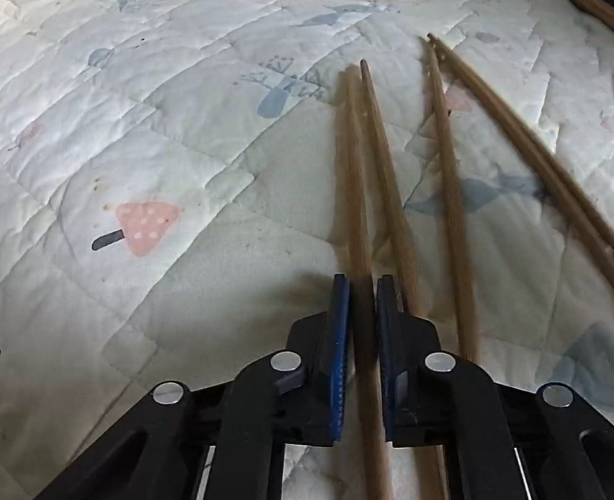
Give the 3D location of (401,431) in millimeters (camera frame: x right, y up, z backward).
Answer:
(17, -36, -68)

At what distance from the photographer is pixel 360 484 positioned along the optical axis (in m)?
0.097

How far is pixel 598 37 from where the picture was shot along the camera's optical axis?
30.5 centimetres

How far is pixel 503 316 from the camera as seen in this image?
127 mm

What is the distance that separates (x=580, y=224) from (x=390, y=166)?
9.7cm

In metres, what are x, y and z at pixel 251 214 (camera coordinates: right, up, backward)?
(-0.022, 0.014, -0.149)

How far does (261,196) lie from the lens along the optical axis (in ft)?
0.507

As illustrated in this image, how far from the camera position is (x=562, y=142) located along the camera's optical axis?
0.185m

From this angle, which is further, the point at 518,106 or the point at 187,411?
the point at 518,106

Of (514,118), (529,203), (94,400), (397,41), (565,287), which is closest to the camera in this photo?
(94,400)

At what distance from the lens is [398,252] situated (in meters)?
0.140

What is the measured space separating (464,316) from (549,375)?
1.60 inches

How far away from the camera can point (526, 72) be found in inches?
9.10

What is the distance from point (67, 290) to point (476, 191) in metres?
0.177

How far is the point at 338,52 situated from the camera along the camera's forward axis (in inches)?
8.79

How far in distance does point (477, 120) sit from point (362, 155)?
3.13 inches

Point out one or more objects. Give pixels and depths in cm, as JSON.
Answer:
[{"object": "wooden chopstick", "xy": [353, 173], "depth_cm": 16.0}, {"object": "quilted mat", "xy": [114, 99], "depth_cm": 18.8}]

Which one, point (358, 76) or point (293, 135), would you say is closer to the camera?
point (293, 135)
